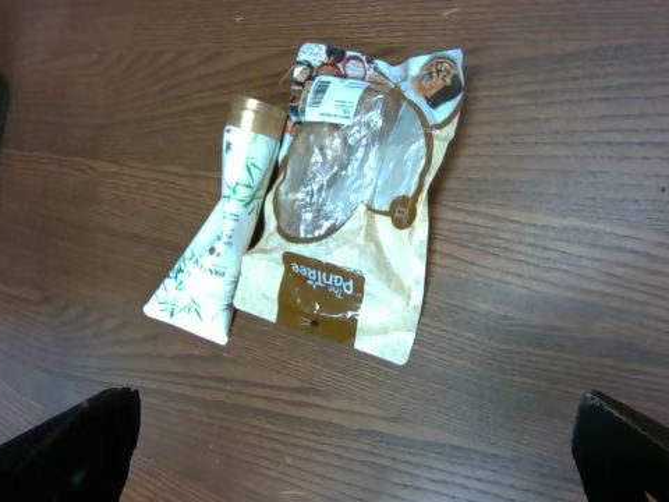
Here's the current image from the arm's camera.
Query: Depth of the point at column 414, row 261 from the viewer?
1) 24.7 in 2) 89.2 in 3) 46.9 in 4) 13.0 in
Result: 4)
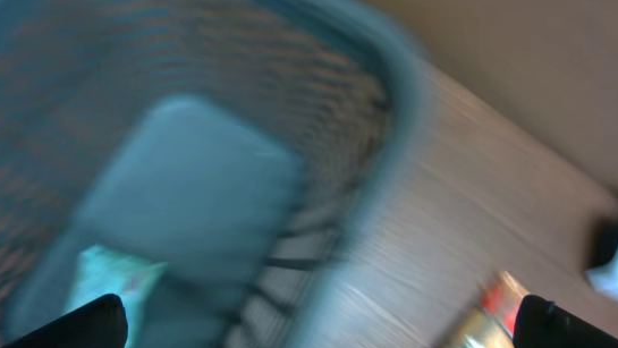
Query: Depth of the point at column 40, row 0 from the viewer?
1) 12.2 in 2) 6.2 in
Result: 1)
